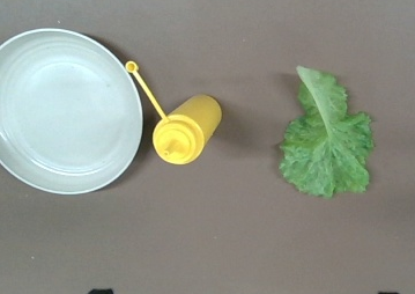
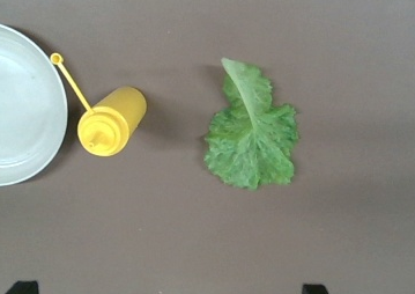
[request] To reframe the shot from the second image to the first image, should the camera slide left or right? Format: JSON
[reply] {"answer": "left"}
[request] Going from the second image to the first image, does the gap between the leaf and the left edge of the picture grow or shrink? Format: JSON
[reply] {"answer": "grow"}
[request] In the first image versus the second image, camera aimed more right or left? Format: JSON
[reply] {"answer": "left"}
